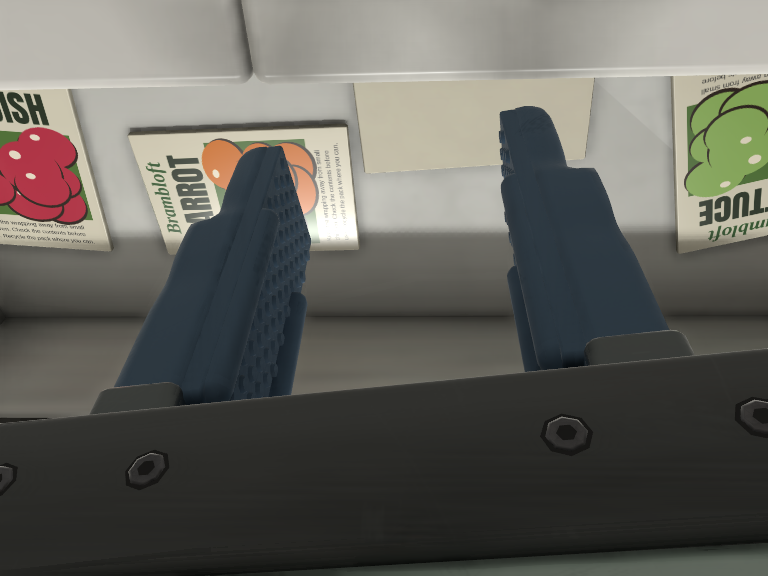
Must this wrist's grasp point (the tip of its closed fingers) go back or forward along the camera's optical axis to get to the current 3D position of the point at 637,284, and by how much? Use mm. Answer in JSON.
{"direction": "back", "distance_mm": 63}

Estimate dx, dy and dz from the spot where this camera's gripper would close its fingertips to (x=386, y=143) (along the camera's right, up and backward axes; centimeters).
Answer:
(-0.2, 4.5, -15.9)

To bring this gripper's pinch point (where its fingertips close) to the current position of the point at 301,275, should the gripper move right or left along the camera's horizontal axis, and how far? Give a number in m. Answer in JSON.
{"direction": "left", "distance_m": 0.023}

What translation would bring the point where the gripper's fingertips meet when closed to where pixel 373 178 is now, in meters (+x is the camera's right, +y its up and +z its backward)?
(-0.009, 0.031, -0.176)

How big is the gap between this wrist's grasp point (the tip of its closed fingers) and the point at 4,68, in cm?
10.0

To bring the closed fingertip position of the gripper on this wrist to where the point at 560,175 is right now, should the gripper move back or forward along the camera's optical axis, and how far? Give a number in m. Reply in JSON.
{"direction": "back", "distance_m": 0.039}

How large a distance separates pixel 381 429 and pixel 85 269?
14.07 inches

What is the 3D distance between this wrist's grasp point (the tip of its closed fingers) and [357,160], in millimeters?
175

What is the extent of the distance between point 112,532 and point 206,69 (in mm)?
121

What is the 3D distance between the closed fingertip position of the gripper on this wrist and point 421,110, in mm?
159

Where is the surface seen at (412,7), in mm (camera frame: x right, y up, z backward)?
(6, 63, -142)

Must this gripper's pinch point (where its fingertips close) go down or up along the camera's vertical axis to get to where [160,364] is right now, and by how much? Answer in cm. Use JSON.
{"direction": "down", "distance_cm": 3.7}

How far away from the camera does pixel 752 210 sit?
327 mm

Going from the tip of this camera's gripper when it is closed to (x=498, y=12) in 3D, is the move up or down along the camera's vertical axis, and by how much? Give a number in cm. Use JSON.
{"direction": "up", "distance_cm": 3.6}

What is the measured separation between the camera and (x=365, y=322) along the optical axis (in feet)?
1.270

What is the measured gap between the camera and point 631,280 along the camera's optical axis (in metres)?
0.089

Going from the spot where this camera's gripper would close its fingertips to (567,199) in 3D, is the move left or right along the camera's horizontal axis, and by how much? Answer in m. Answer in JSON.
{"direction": "right", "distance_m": 0.028}

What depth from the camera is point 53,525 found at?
0.063 metres

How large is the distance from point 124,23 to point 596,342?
0.424 feet

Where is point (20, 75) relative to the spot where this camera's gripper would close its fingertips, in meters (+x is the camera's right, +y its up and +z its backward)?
(-0.093, 0.027, -0.005)
